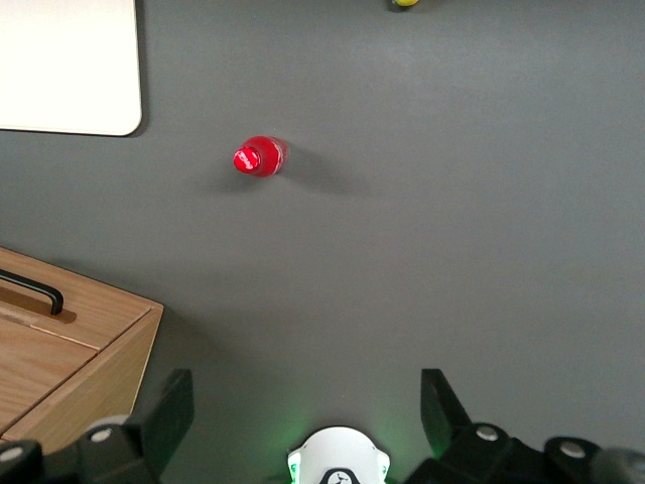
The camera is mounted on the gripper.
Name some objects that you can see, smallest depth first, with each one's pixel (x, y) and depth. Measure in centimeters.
red soda bottle: [262, 156]; 44.7 cm
wooden drawer cabinet: [78, 366]; 46.2 cm
white rectangular board: [67, 66]; 54.7 cm

